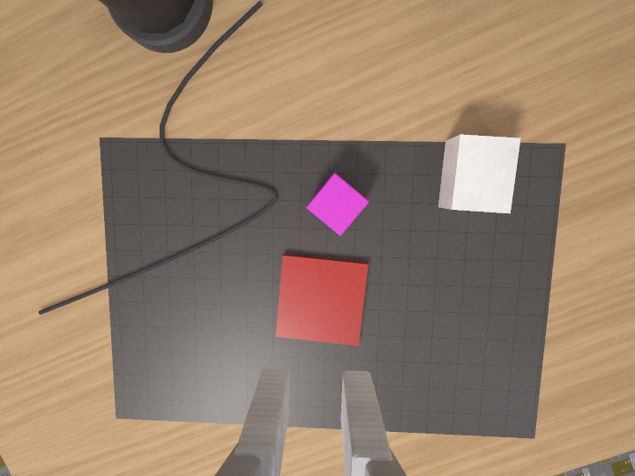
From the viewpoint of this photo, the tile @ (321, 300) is 14 in away.
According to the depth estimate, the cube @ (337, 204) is 12 in from the camera.
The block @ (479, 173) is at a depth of 12 in.
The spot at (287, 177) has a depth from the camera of 14 in.
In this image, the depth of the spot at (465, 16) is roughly 13 in.
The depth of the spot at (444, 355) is 14 in.
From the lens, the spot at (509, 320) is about 14 in away.
